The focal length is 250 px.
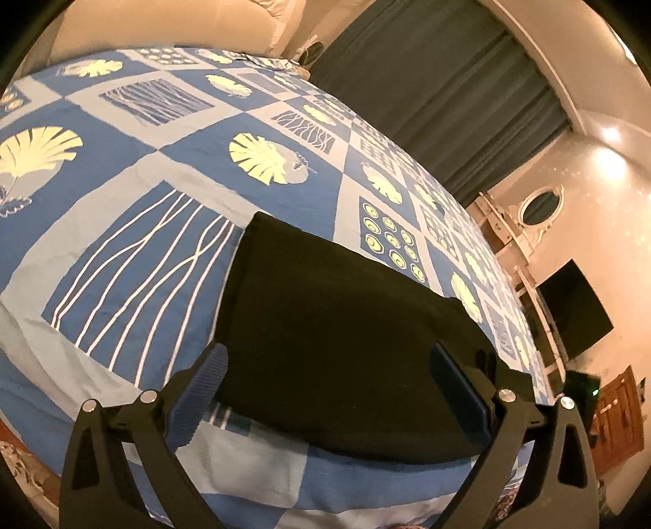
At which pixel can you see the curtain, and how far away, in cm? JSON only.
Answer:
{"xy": [427, 89], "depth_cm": 206.8}

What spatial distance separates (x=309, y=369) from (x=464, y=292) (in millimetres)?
462

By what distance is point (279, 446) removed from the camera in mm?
116

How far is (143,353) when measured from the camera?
10.2 centimetres

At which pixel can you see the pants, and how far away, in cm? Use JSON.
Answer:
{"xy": [334, 326], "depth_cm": 17.7}

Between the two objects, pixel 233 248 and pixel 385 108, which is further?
pixel 385 108

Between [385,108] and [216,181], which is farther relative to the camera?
[385,108]

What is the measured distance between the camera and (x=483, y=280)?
68.8cm

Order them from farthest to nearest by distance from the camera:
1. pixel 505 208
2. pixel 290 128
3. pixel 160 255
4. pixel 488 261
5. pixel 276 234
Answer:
pixel 505 208
pixel 488 261
pixel 290 128
pixel 276 234
pixel 160 255

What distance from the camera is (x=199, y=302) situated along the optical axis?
0.144m

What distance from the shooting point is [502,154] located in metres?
2.388

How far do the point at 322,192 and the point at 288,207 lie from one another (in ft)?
0.298

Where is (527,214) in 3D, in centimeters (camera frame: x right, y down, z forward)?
(252.3, -73.9, 233.7)

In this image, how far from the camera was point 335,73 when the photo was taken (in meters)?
2.076

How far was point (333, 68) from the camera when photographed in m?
2.036

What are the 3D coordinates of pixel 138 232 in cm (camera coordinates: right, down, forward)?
(-13.3, -2.8, 13.6)

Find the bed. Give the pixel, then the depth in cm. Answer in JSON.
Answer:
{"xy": [122, 203], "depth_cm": 13.6}

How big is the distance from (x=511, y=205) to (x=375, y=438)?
3.563 metres

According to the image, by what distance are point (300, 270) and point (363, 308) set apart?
59mm

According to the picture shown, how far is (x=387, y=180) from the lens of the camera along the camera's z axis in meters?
0.611
